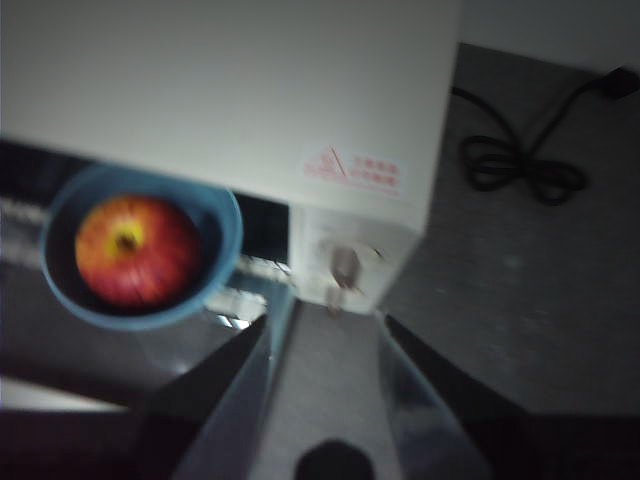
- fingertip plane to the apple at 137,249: 13 cm.
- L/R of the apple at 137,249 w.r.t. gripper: Left.
